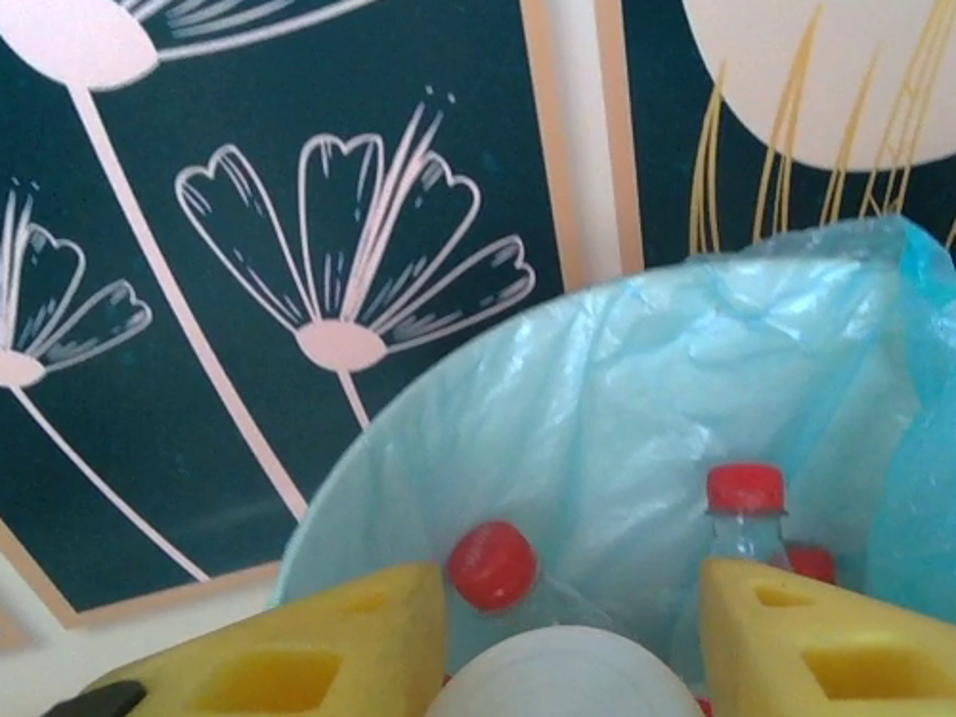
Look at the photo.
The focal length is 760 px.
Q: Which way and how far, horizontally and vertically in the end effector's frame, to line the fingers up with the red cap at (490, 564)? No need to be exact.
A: left by 2 cm, then down by 12 cm
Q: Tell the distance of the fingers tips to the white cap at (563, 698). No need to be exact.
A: 2 cm
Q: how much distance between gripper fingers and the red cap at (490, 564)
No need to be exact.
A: 18 cm
